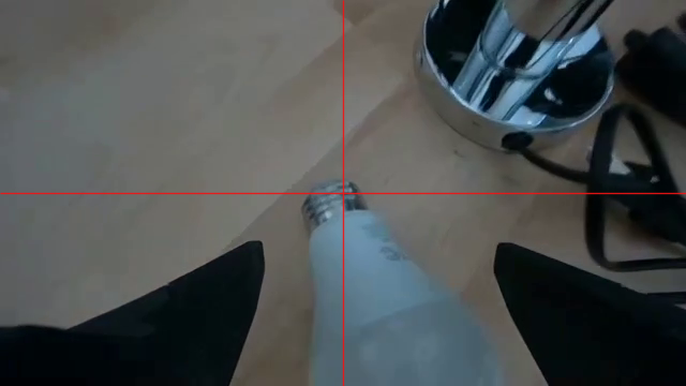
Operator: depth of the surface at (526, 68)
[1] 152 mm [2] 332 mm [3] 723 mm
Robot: [1]
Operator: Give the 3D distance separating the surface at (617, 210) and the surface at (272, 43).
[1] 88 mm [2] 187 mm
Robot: [2]
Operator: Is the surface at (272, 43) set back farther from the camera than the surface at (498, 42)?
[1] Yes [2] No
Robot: [1]
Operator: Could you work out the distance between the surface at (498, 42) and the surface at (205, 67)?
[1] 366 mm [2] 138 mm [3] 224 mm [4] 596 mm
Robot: [2]
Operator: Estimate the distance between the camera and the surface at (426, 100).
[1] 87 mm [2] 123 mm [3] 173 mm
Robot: [3]
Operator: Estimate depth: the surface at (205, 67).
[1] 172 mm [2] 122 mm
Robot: [1]
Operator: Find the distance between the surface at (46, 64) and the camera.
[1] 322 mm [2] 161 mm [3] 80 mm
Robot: [2]
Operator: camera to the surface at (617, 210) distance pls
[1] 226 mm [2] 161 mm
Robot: [2]
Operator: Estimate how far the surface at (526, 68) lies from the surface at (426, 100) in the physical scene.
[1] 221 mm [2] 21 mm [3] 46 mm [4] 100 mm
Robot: [3]
